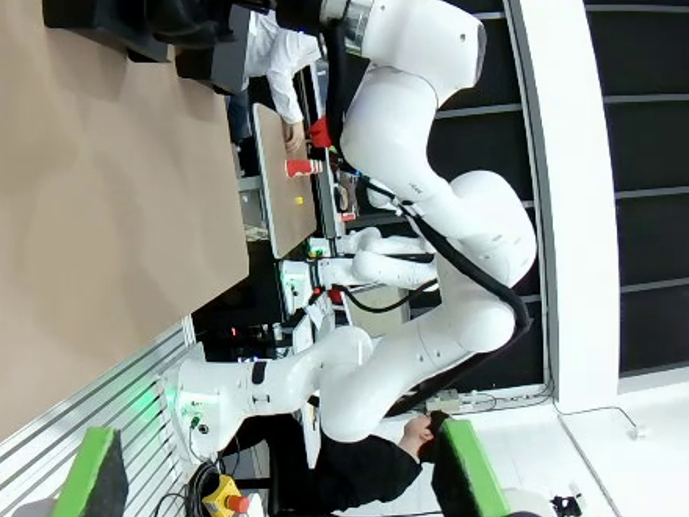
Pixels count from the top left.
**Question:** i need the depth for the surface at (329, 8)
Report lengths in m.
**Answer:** Roughly 0.568 meters.

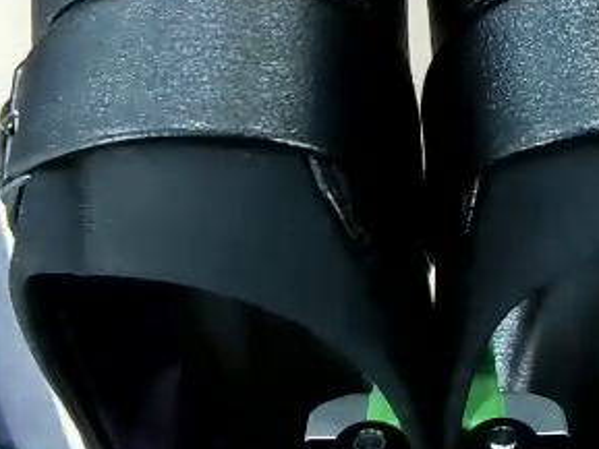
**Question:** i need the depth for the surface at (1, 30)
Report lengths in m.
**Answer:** Roughly 0.399 meters.

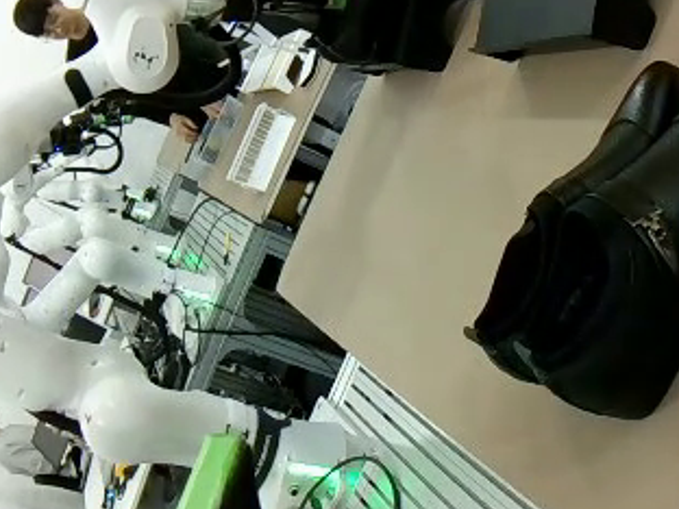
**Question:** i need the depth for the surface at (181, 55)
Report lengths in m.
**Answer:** Roughly 1.055 meters.

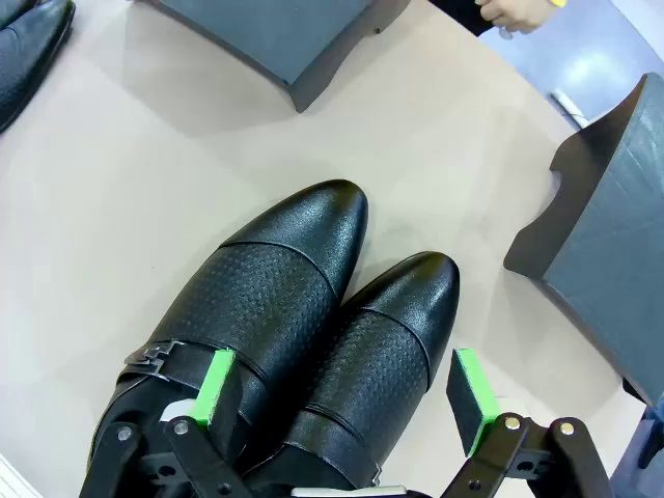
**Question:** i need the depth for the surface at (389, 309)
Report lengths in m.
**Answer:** Roughly 0.223 meters.

